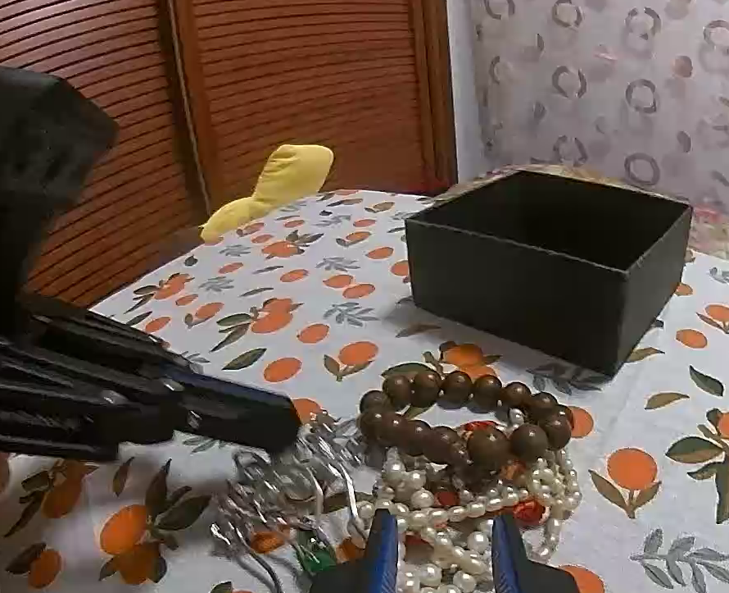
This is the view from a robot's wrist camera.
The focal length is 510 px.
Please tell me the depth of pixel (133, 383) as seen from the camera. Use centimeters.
13.7
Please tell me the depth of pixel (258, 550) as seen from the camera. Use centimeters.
16.7
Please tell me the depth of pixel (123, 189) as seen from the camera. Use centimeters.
84.8
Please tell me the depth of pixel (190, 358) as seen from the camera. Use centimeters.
30.0
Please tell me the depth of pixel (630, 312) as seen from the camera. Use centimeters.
20.7
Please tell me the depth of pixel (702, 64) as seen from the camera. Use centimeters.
150.5
